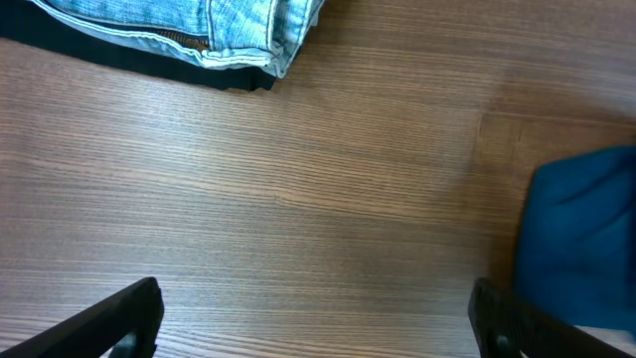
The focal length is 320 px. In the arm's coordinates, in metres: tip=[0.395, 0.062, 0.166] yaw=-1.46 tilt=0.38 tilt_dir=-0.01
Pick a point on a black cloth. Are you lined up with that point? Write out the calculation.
Black cloth: at (30, 26)
Where the gripper would land: (306, 203)
Error right in the picture: about -0.203 m
Error up in the picture: about 0.130 m
Picture right, in the arm's axes = (cos(yaw), sin(yaw)) = (cos(-1.46), sin(-1.46)) = (0.111, -0.994)
Picture up, in the arm's axes = (-sin(yaw), cos(yaw)) = (0.994, 0.111)
Move = error right * picture right + error up * picture up = -0.203 * (0.111, -0.994) + 0.130 * (0.994, 0.111) = (0.107, 0.216) m
New position = tip + move = (0.395, 0.062) + (0.107, 0.216) = (0.502, 0.278) m
Length of the move = sqrt(0.107^2 + 0.216^2) = 0.241 m
Lined up (within 0.02 m)? 0.241 >= 0.02, so no
